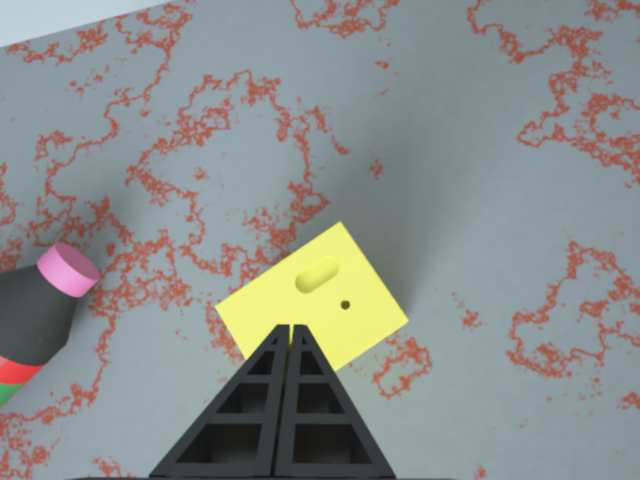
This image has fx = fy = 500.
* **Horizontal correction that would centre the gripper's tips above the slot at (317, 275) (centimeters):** 2.9 centimetres
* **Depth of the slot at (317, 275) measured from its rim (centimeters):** 0.3 centimetres
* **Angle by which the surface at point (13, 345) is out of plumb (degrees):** 43°
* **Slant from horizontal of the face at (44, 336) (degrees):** 72°
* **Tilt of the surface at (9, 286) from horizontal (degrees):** 33°
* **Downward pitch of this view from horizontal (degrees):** 76°
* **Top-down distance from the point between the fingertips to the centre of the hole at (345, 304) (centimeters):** 2.0 centimetres
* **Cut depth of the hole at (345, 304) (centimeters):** 0.8 centimetres
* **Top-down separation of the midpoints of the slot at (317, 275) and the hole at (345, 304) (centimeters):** 1.8 centimetres
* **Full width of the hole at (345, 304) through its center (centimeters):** 0.4 centimetres
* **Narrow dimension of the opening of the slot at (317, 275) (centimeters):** 1.0 centimetres
